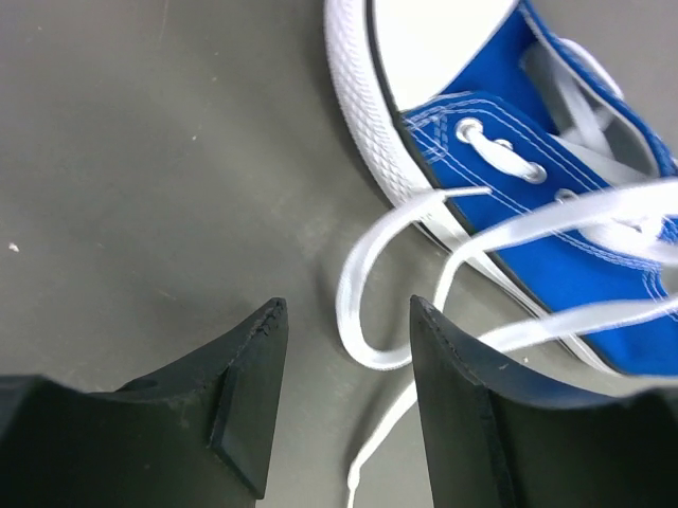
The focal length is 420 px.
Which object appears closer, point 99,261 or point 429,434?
point 429,434

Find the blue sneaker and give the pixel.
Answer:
(572, 228)

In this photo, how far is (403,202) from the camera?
0.164 m

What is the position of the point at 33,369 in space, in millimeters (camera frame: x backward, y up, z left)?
(-133, -38, 102)

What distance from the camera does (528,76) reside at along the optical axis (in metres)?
0.153

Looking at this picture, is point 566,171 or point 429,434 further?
point 566,171

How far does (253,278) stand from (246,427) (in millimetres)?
76

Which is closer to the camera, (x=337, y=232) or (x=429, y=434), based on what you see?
(x=429, y=434)

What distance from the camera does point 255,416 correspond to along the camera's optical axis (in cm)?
10.0

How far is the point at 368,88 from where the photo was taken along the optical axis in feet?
0.460

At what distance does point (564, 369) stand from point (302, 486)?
0.512 feet

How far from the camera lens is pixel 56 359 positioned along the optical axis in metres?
0.136

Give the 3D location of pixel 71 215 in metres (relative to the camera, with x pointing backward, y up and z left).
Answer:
(-0.135, 0.013, 0.090)

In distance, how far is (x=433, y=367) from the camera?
106 mm

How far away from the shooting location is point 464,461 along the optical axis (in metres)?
0.077

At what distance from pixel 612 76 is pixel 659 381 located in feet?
0.622

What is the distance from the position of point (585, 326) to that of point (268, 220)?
4.92 inches

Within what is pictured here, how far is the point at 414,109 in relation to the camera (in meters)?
0.143
